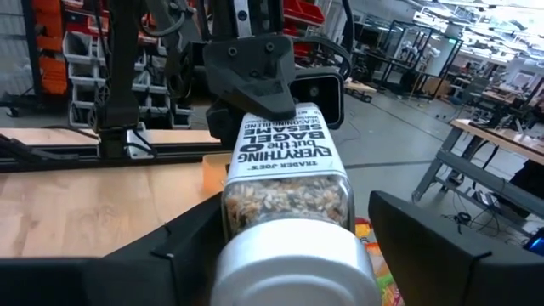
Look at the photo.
**Question:** In which direction and by how much should the end effector translate sideways to align with the white lid near (293, 268)? [cm]
**Answer:** 0.6 centimeters left.

